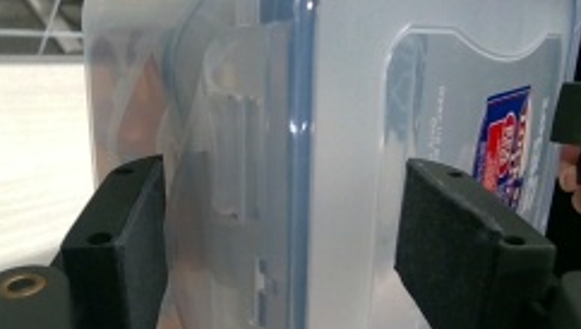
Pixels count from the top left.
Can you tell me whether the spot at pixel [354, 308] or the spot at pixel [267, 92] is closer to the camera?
The spot at pixel [267, 92].
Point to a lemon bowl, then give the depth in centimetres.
Not in the image.
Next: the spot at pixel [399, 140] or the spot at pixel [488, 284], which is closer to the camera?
The spot at pixel [488, 284].
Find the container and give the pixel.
[363, 140]
